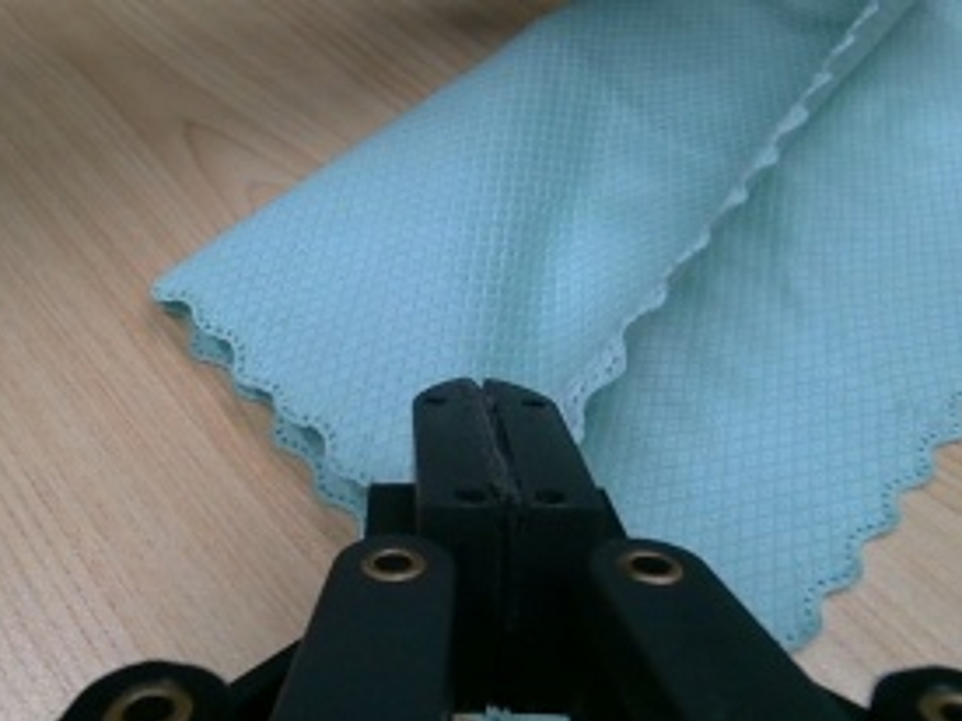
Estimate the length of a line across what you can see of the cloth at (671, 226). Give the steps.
True size: about 13.4 cm
Endpoints: (473, 70), (943, 440)
Apparent size = sqrt((943 - 473)^2 + (440 - 70)^2) = 598 px
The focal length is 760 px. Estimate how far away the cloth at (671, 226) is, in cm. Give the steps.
Distance from the camera = focal length * true size / apparent size = 760 * 13.4 / 598 = 17.0 cm
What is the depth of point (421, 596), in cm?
6.8
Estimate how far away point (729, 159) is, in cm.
18.5
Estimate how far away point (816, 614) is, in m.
0.120
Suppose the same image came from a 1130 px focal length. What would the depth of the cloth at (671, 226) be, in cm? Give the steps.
Distance from the camera = focal length * true size / apparent size = 1130 * 13.4 / 598 = 25.3 cm
